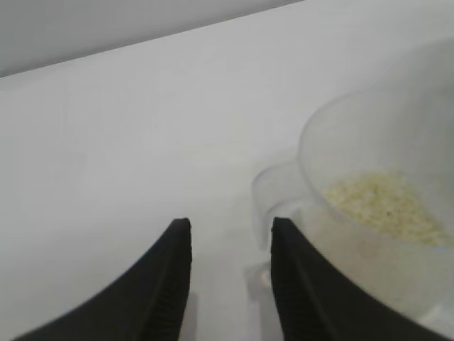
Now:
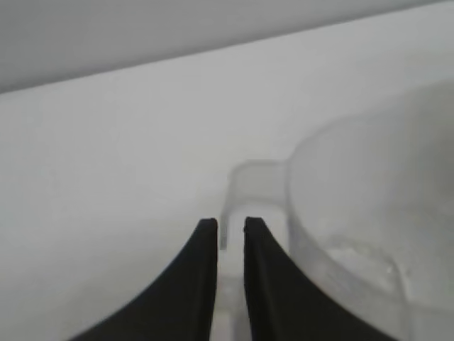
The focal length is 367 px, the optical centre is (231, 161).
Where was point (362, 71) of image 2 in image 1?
[380, 35]
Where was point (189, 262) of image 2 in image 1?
on the gripper
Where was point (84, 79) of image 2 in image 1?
[137, 48]
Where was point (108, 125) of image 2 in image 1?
[156, 84]
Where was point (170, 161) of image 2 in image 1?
[205, 112]
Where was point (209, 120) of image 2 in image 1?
[239, 79]
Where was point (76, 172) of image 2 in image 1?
[133, 120]
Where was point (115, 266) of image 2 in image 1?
[163, 184]
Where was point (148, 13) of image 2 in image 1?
out of view
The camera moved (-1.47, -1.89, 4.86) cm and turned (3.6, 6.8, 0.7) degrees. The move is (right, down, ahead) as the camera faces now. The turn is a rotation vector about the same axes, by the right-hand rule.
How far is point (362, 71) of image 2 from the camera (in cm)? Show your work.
In image 1: (380, 35)
Lens distortion: small
Corrected for the turn = (380, 35) rotated by (-3.6, -6.8, -0.7) degrees = (328, 63)
Disparity in x = 328 - 362 = -34 px
Pixels from centre = 328 - 231 = 97 px
Depth = (focal length × move right - pixels from centre × move ahead) / disparity = (367 × (-1.47) - 97 × 4.86) / (-34) = (-539.49 - 471.42) / (-34) = -1010.91 / (-34) = 29.7 cm
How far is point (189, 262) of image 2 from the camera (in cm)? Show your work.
In image 1: it moves with the camera, so can't triangulate
Depth by eye ≈ 9.1 cm
